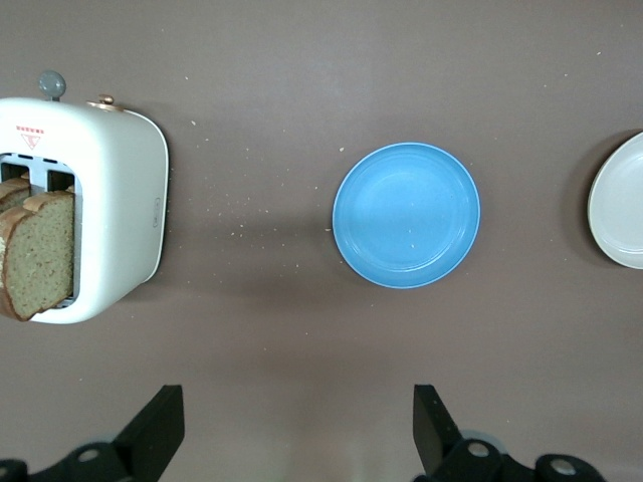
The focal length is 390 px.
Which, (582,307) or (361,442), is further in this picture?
(361,442)

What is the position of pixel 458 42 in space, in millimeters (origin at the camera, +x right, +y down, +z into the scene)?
(170, -257, 490)

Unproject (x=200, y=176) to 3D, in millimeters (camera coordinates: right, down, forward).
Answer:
(-168, -93, 525)

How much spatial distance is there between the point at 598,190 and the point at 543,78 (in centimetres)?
16.8

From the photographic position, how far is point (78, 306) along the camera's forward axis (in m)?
0.396

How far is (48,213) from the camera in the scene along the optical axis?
1.146ft

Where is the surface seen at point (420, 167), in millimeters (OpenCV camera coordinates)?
(128, -105, 520)

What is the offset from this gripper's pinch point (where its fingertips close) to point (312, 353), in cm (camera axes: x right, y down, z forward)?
(-0.7, 10.4, 43.0)

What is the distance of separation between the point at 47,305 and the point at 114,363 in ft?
0.840

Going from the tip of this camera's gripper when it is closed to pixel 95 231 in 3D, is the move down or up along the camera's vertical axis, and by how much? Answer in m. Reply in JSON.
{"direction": "up", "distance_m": 0.076}

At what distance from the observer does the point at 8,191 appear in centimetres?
34.8

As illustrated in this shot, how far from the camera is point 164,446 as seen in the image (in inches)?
5.21

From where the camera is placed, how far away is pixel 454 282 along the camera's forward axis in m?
0.570

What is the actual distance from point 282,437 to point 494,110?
0.584 meters

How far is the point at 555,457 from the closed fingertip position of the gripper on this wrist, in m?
0.095

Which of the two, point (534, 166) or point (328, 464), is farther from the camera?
point (328, 464)

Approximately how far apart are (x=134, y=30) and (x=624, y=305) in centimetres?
78.5

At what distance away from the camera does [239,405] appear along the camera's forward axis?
61.4 cm

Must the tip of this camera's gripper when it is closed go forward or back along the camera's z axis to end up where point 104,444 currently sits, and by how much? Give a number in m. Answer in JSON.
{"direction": "back", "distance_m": 0.055}

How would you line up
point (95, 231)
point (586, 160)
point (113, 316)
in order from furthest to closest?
1. point (113, 316)
2. point (586, 160)
3. point (95, 231)

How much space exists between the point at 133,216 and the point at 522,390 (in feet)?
2.030

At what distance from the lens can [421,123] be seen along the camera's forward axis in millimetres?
514

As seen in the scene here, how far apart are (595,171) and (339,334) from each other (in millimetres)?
428

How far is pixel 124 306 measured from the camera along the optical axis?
0.569 meters

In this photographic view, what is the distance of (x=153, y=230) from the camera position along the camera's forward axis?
482 millimetres

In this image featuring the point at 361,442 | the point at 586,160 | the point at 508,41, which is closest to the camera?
the point at 508,41
